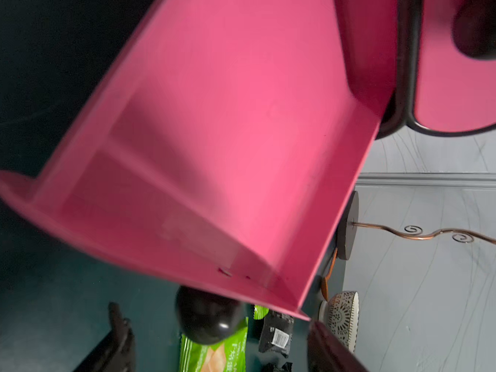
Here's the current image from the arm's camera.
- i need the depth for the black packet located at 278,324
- 272 millimetres.
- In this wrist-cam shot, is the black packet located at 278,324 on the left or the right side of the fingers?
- Right.
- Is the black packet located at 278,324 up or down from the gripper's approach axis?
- Down.
